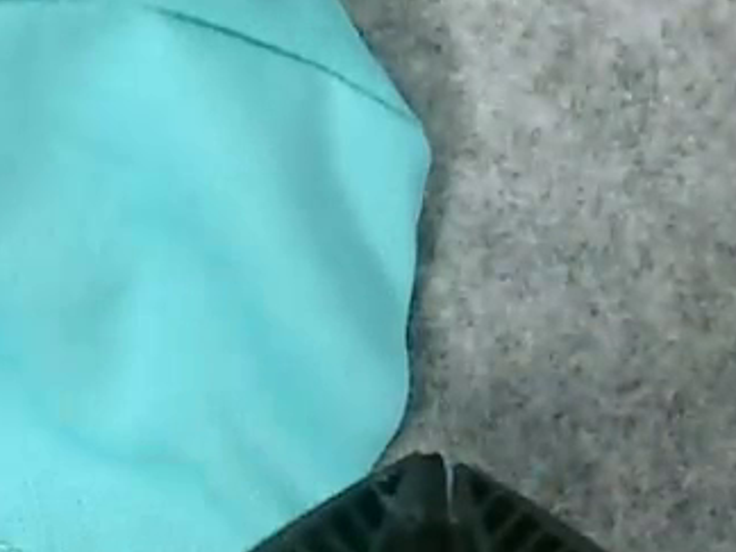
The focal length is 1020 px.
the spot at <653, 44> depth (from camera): 14.1 cm
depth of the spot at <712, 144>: 13.7 cm
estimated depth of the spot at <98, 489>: 13.9 cm
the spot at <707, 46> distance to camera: 13.9 cm
